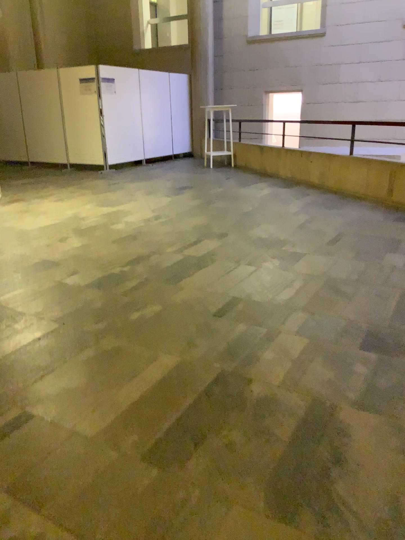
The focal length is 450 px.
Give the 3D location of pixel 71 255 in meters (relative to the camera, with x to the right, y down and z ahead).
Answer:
(-1.01, -0.07, 3.50)

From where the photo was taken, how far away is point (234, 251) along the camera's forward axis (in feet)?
11.7

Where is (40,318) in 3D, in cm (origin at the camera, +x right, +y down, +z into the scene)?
(-88, 30, 245)

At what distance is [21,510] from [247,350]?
3.76ft

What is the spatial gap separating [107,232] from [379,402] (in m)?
2.99

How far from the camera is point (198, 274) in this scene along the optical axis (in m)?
3.07

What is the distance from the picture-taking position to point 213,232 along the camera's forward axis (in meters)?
4.12

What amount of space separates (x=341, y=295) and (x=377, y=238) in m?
1.42

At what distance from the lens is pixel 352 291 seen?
2.76 m

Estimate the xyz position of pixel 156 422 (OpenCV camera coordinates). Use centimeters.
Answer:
(-17, 58, 163)

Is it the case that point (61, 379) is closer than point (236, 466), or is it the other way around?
point (236, 466)

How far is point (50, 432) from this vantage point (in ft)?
5.20

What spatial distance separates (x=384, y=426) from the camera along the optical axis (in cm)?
159

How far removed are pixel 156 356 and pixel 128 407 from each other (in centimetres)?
38

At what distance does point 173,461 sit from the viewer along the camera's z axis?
4.72 feet

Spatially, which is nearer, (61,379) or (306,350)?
(61,379)

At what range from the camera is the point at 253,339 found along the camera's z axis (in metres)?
2.21

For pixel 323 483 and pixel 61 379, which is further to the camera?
pixel 61 379

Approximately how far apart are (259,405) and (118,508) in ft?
2.16

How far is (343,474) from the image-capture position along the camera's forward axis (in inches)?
54.4

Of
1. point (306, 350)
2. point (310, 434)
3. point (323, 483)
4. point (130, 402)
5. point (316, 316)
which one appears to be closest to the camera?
point (323, 483)

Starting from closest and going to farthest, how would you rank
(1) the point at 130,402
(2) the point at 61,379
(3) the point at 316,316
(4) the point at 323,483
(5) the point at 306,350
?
(4) the point at 323,483 → (1) the point at 130,402 → (2) the point at 61,379 → (5) the point at 306,350 → (3) the point at 316,316

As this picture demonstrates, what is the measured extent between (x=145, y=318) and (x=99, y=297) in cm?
43
